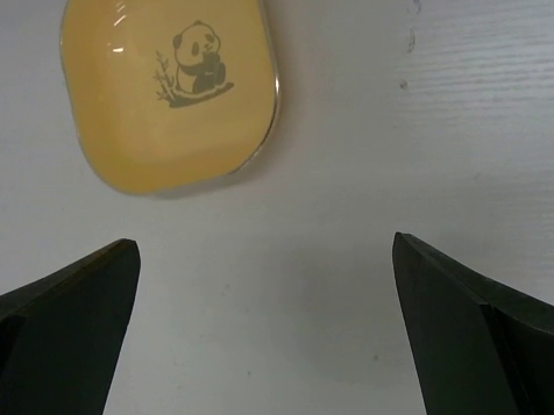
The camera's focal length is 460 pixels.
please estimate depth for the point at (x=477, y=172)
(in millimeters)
228mm.
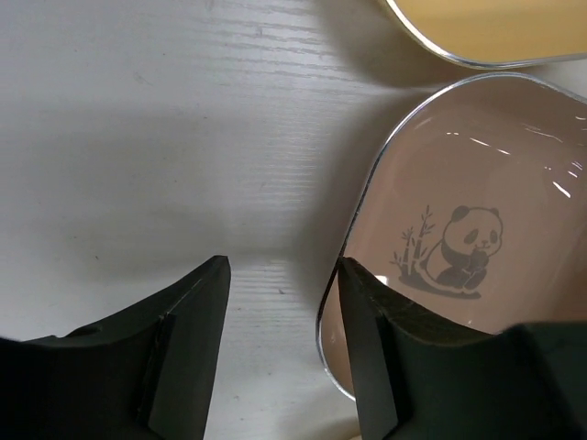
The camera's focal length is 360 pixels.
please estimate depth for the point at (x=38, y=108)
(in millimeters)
125mm.
